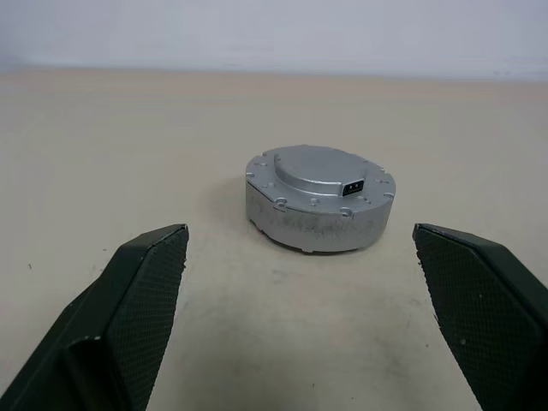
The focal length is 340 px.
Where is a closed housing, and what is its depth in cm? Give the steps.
Position in the image: (318, 197)
Endpoints: (246, 199), (393, 199)
Span in the image = 393 − 246 = 147 px
Real span ≈ 8.1 cm
Distance = focal length × real span / span in the image = 340 × 8.1 / 147 = 18.7 cm
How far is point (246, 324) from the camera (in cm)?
14.4
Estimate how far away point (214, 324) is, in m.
0.14
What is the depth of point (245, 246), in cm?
18.9
